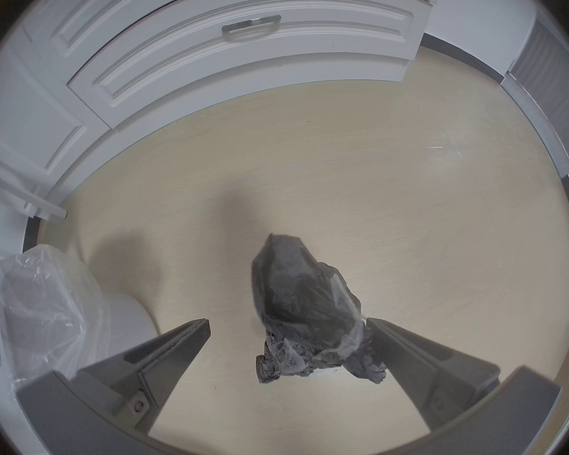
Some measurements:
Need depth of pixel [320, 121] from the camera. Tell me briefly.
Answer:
Approximately 31.3cm.
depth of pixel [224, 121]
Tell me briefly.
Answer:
Approximately 33.8cm.
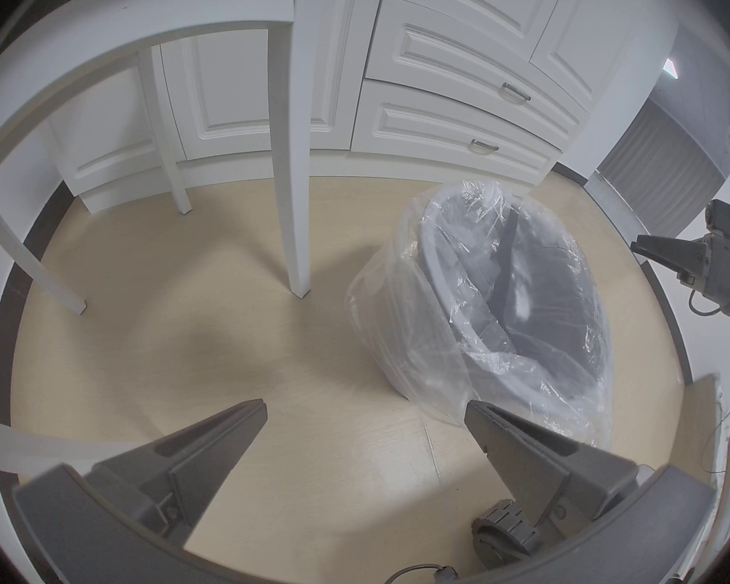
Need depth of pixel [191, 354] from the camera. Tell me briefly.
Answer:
Approximately 28.1cm.
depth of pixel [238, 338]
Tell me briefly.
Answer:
Approximately 31.2cm.
